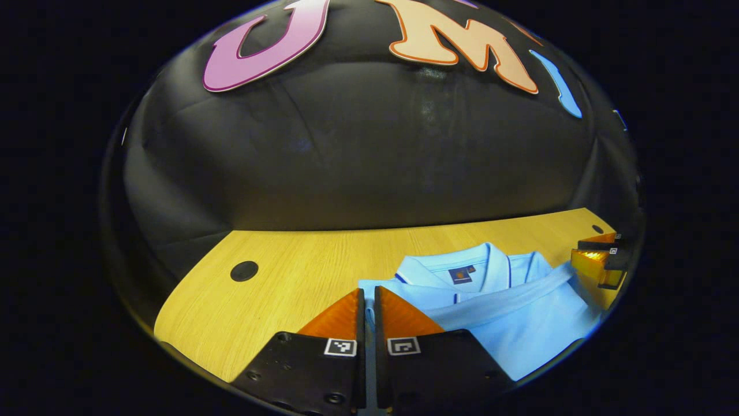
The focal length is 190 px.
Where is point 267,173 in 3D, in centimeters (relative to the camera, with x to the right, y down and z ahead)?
(-17.2, -7.4, 27.1)

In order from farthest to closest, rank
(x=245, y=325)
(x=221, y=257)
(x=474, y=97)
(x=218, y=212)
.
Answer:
1. (x=218, y=212)
2. (x=221, y=257)
3. (x=474, y=97)
4. (x=245, y=325)

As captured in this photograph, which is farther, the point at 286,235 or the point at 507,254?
the point at 286,235

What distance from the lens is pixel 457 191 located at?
0.969 feet

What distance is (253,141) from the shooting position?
241 millimetres

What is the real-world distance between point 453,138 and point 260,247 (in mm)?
399

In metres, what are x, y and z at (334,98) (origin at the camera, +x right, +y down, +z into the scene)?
(-0.052, -0.188, 0.219)

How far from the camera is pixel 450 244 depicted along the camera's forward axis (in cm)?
28.5

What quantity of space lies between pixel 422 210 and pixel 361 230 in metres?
0.119

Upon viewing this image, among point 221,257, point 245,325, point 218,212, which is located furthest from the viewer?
point 218,212

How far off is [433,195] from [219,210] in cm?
43.3

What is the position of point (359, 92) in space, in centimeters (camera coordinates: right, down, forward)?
(-1.4, -19.7, 21.6)

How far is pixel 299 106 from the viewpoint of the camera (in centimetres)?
22.1

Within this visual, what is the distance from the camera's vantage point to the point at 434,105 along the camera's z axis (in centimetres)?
22.4

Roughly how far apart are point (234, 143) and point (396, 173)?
0.947ft

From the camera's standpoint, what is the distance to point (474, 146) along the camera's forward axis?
25.5 centimetres

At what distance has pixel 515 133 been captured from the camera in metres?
0.235

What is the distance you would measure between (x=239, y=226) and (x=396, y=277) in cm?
33.8

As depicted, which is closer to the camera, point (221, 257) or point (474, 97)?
point (474, 97)

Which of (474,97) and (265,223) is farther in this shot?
(265,223)

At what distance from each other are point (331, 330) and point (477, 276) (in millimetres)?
209

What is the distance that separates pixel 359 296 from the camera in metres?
0.124

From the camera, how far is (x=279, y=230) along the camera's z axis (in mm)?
336
